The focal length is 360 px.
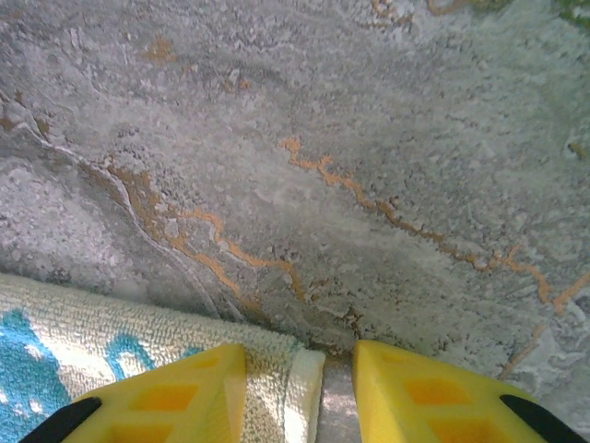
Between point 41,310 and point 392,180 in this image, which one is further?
point 41,310

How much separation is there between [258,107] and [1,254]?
10.9 cm

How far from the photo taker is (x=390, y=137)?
85mm

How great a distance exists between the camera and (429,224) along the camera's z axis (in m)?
0.085

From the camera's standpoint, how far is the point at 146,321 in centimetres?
10.2

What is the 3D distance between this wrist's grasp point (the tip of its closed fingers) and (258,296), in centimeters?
2.0

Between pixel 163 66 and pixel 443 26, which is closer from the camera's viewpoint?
pixel 443 26

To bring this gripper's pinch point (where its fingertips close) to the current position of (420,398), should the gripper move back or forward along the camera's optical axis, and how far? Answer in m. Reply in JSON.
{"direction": "back", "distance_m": 0.020}

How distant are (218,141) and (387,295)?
6.0cm

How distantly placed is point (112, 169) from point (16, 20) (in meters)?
0.056

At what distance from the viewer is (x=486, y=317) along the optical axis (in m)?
0.084

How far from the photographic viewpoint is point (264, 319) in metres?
0.101

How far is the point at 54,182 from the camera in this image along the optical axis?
11.5cm

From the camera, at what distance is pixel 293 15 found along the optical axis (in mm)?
87

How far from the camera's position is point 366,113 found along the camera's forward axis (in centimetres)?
8.6

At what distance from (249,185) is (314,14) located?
1.76 inches

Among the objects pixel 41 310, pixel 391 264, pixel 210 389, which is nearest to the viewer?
pixel 210 389

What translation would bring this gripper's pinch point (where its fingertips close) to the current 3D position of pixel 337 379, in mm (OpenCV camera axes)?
(10, 7, 4)

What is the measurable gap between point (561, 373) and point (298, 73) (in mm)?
94

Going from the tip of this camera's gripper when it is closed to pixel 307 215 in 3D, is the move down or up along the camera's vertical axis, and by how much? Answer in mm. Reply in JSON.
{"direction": "up", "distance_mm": 37}

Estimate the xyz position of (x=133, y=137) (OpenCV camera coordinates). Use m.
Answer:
(-0.048, -0.025, 0.105)

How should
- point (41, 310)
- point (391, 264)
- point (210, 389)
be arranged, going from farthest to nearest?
1. point (41, 310)
2. point (391, 264)
3. point (210, 389)

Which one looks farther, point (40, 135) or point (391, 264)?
point (40, 135)

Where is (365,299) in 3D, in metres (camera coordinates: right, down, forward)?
(0.018, 0.020, 0.092)

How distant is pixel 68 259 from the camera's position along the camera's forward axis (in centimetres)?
11.8

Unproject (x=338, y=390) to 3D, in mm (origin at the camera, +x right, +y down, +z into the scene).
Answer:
(12, 46, 98)

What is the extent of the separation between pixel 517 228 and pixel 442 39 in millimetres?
45
